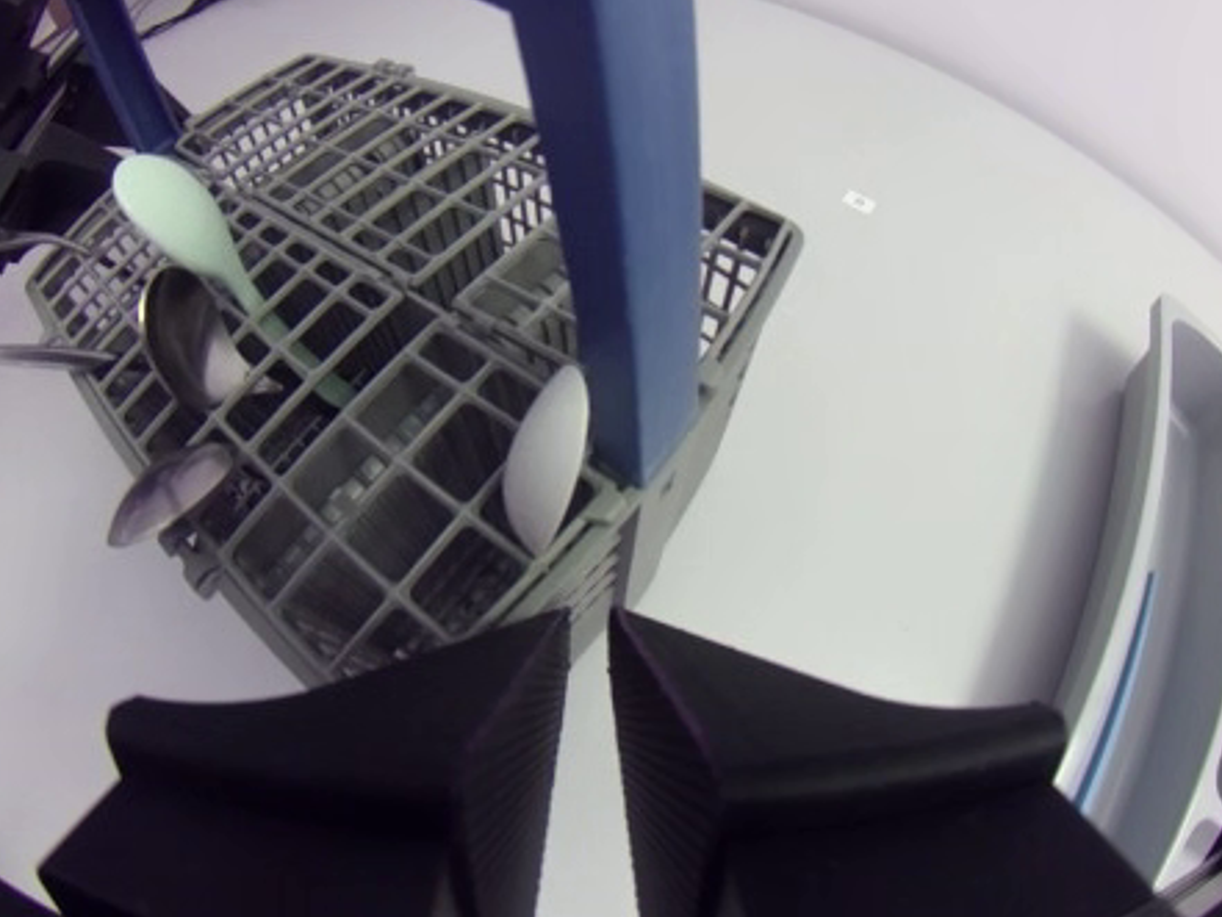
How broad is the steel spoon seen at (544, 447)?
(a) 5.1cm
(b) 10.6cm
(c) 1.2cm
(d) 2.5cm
(c) 1.2cm

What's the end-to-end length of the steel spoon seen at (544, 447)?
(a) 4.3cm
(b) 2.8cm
(b) 2.8cm

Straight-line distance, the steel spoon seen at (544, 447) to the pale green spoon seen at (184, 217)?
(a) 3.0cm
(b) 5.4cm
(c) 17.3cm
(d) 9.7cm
(d) 9.7cm

